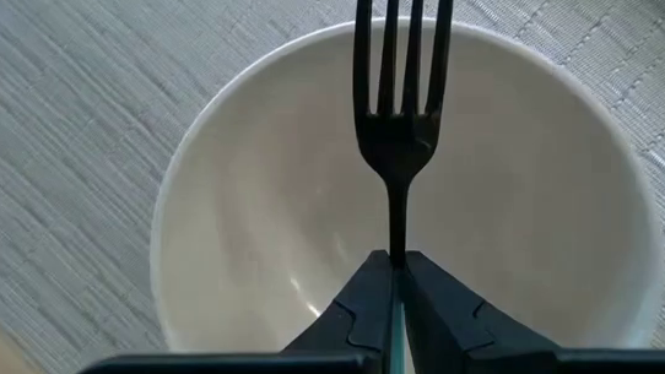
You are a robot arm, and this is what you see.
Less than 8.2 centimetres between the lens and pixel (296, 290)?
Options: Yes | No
No
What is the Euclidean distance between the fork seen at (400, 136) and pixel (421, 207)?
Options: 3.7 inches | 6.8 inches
3.7 inches
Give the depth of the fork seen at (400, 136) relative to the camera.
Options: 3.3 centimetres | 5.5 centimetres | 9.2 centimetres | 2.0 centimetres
9.2 centimetres
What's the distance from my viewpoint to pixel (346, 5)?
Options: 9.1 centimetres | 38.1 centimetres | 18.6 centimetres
18.6 centimetres
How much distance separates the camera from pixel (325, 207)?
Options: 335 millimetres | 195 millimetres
195 millimetres
